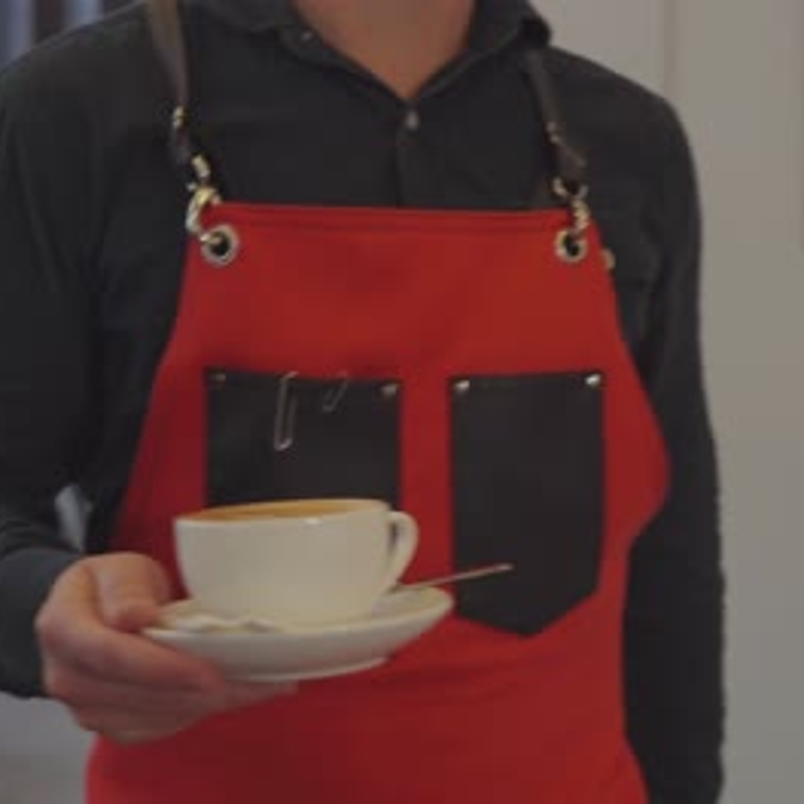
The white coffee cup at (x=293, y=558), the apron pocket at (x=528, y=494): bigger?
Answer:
the apron pocket
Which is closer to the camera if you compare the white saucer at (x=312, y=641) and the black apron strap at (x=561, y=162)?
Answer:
the white saucer
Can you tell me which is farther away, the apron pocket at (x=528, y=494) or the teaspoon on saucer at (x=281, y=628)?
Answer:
the apron pocket
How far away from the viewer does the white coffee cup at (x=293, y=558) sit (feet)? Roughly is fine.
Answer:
4 feet
